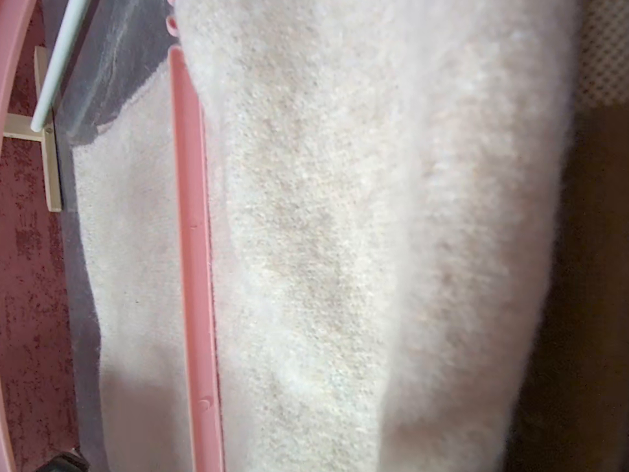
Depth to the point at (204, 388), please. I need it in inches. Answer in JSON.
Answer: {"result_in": 9.1}
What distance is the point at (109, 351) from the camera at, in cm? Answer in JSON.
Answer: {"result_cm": 39.1}
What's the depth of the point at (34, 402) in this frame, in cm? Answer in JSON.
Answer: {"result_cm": 70.4}
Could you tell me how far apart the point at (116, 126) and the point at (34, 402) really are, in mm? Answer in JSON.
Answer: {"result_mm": 554}
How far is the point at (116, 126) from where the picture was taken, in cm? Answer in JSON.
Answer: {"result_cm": 34.3}
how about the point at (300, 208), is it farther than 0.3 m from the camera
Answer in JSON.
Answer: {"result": false}
